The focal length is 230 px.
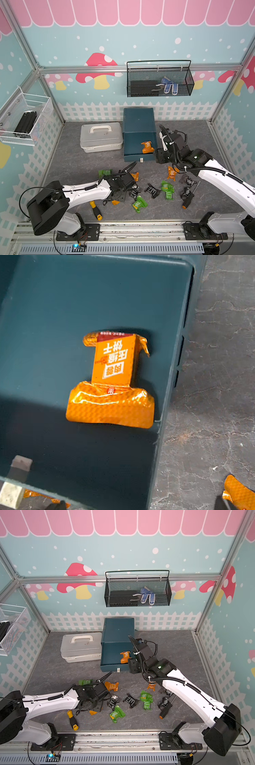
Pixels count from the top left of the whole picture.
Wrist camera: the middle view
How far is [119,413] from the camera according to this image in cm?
17.5

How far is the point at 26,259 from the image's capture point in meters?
0.244

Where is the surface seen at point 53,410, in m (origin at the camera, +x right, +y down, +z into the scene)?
(-0.063, 0.023, 0.197)

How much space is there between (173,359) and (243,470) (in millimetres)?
224

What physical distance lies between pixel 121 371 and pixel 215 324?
0.253 meters

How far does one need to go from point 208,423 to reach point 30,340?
0.247m

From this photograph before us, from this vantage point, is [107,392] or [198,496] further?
[198,496]

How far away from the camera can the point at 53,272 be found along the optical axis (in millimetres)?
234

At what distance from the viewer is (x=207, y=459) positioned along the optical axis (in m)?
0.303

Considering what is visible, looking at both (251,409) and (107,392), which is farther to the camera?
(251,409)

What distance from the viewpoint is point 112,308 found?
0.212 m

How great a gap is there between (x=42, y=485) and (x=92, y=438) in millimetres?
51

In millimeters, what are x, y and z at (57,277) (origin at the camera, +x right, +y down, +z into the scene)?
(-69, -96, 231)

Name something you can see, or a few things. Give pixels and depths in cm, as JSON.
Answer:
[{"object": "drawer", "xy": [42, 337], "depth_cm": 21.8}, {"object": "orange cookie", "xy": [112, 382], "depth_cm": 17.8}]

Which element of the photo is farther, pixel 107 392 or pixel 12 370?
pixel 12 370

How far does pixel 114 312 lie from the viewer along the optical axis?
0.689 feet

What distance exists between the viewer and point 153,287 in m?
0.209

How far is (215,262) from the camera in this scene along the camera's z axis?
408 millimetres
